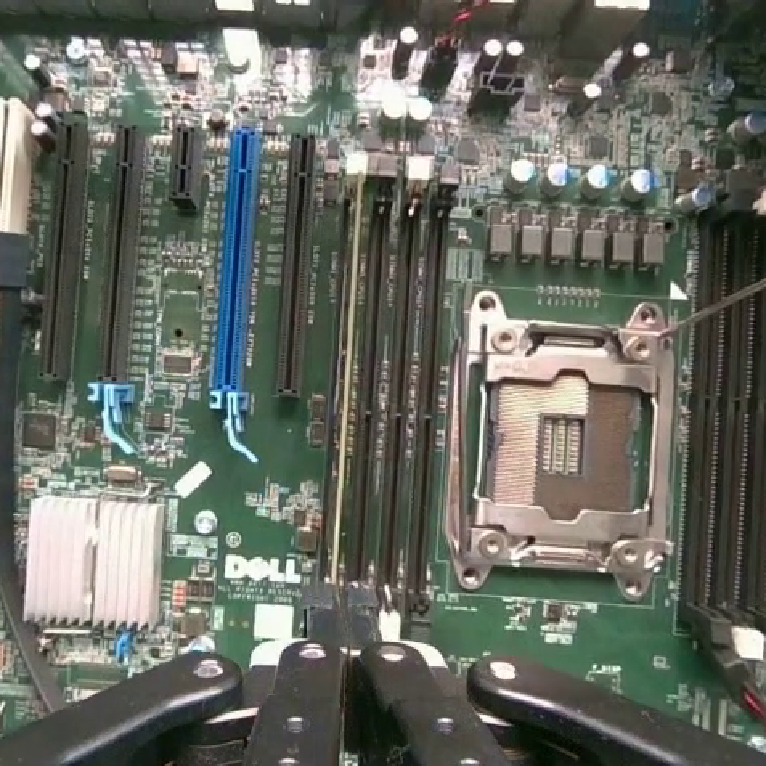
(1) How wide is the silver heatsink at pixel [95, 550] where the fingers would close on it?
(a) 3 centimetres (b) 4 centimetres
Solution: b
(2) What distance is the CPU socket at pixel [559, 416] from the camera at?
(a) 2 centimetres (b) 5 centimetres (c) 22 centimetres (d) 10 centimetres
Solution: c
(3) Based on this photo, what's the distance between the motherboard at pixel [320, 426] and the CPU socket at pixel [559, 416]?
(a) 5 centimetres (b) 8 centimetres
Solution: b
